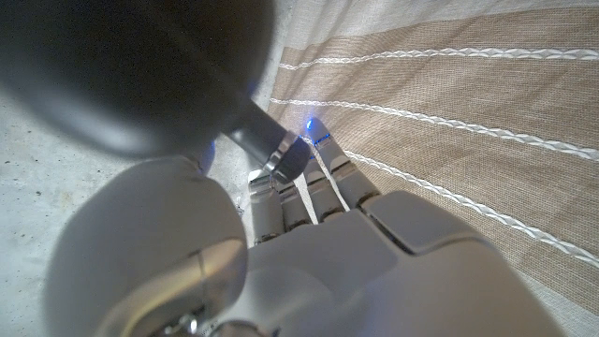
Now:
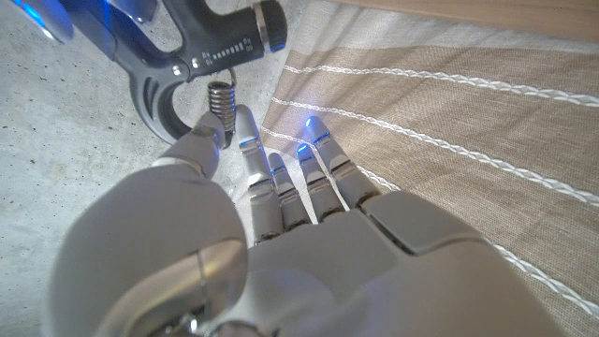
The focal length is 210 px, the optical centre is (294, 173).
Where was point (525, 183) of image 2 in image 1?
[557, 156]
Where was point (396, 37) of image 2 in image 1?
[394, 18]
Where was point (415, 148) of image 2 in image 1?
[427, 132]
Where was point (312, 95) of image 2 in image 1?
[311, 91]
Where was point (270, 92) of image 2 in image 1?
[268, 93]
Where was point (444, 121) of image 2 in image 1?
[457, 99]
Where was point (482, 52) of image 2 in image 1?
[493, 20]
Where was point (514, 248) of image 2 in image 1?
[551, 229]
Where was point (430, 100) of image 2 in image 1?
[438, 79]
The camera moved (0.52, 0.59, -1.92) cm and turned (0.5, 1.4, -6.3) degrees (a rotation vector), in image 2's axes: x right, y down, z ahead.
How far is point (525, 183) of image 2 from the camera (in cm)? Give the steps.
Match in image 1: (557, 156)
Lens distortion: small
With the camera's turn undone = (557, 156) rotated by (-0.5, -1.4, 6.3) degrees = (544, 186)
Disparity in x = 544 - 525 = 19 px
Pixels from centre = 544 - 294 = 250 px
Depth = (focal length · move right - pixels from centre · move ahead) / disparity = (210 · 0.52 - 250 · (-1.92)) / 19 = (109.2 - (-480)) / 19 = 589.2 / 19 = 31.0 cm
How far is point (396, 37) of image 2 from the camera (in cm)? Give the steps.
Match in image 1: (394, 18)
Lens distortion: small, but non-square pixels can throw off triangulation
Depth ≈ 47.7 cm
